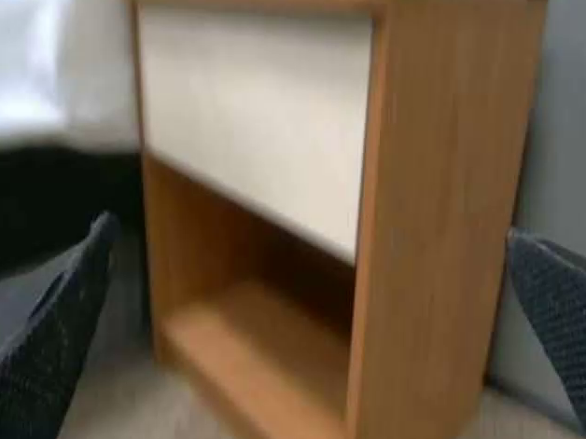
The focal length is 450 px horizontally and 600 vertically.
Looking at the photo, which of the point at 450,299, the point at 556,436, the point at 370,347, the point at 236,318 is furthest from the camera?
the point at 236,318

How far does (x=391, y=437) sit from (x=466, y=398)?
0.174m

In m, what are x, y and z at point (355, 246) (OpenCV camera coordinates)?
(0.048, 0.016, 0.350)

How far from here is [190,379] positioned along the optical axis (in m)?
0.644

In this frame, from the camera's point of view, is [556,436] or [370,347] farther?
[556,436]

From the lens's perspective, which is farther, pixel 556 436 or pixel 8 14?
pixel 556 436

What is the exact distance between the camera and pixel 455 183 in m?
0.402

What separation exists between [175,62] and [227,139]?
0.328ft

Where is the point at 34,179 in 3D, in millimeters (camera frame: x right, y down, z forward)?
(-299, -35, 517)

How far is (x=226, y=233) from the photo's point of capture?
72.0 cm

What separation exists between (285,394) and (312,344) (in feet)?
0.314

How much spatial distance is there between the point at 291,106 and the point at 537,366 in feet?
1.482

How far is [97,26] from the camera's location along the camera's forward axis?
0.511 metres

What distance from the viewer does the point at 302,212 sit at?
39.2 centimetres

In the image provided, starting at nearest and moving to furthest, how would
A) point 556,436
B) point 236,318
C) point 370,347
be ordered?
point 370,347
point 556,436
point 236,318

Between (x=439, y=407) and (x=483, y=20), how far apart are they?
0.966 ft

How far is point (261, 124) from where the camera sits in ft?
1.345

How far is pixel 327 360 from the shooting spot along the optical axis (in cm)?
63.6

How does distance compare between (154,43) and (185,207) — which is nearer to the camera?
(154,43)

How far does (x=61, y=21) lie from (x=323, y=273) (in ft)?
1.647

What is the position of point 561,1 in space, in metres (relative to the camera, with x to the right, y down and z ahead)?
(0.304, -0.185, 0.530)

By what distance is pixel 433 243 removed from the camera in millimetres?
397

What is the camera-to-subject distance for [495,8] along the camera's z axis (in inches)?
15.43
